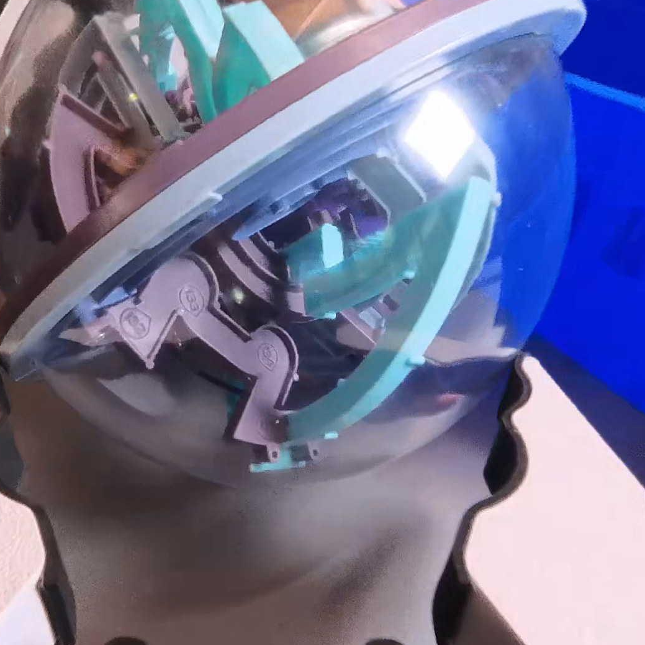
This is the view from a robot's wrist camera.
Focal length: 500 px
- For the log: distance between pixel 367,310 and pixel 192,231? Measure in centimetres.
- Roughly 3.6 centimetres in a straight line.
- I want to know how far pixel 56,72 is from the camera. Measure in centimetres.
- It's 9.8 centimetres away.
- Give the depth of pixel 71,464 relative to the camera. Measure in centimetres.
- That's 18.6 centimetres.
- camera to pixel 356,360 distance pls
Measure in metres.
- The depth is 0.101 metres.
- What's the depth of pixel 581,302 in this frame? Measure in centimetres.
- That's 19.0 centimetres.
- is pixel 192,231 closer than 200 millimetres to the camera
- yes
